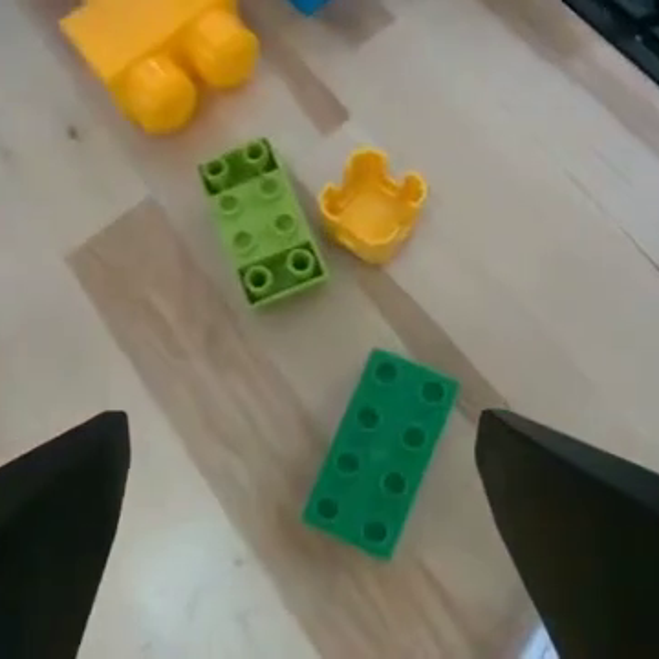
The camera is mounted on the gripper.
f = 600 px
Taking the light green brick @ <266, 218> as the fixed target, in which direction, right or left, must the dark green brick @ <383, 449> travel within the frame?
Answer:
left
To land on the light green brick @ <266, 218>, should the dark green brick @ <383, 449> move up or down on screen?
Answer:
up
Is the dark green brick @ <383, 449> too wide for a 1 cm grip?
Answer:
yes
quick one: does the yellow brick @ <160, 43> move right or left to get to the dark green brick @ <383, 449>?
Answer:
right
